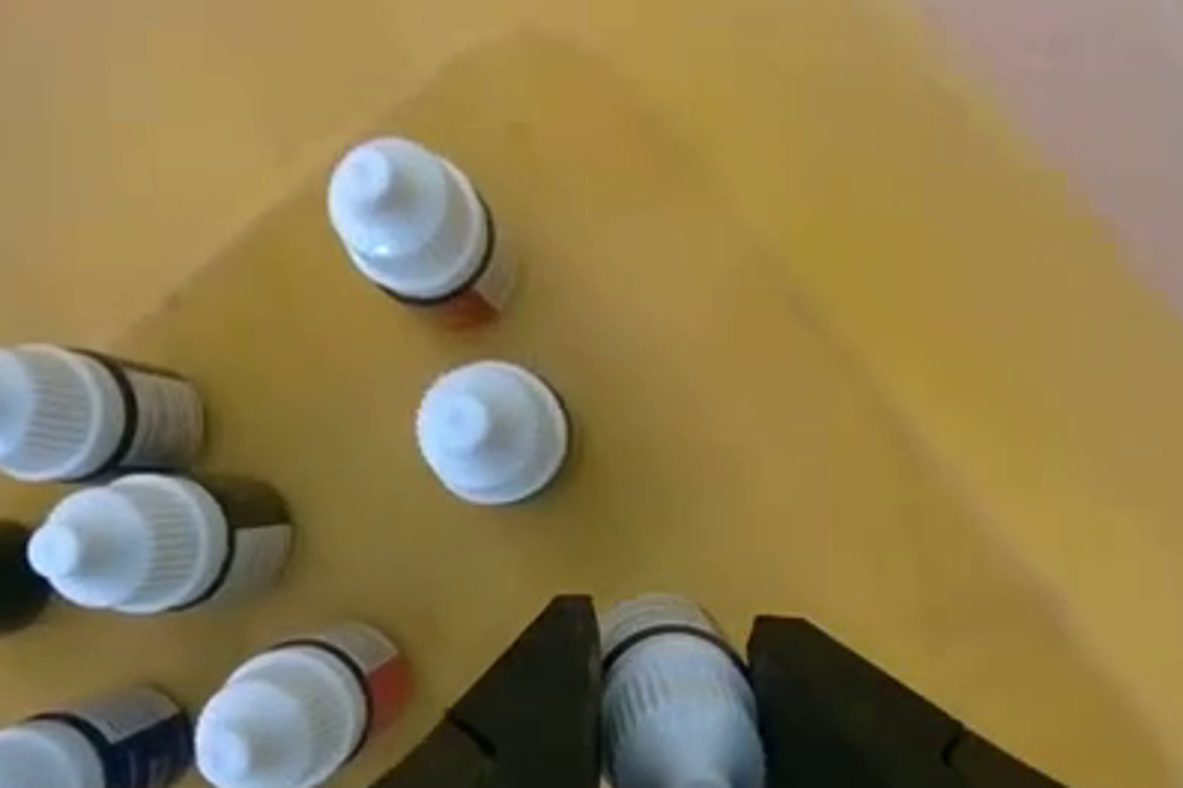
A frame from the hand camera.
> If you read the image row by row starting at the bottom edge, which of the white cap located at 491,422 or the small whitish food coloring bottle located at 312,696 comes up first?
The small whitish food coloring bottle
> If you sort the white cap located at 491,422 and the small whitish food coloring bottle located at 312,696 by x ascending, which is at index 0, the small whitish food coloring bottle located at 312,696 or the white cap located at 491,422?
The small whitish food coloring bottle
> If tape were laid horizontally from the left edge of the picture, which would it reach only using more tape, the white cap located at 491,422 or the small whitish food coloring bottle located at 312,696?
The white cap
